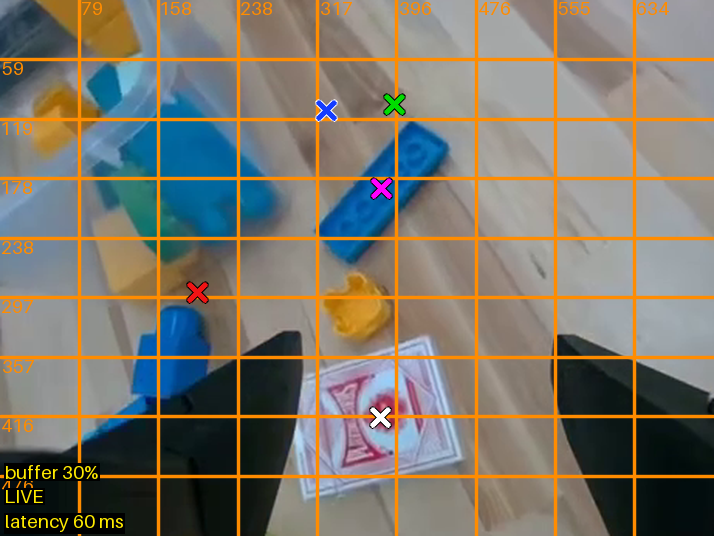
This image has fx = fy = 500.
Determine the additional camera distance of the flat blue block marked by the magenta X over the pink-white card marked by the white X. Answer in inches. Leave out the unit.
2.0
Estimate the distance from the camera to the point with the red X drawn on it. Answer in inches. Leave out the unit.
14.4
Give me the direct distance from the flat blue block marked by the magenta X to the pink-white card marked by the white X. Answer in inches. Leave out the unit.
5.5
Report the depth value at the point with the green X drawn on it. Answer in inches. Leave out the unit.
13.6
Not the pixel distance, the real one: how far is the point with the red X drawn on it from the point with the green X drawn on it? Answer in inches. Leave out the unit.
7.5
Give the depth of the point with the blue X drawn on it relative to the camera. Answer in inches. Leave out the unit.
14.5
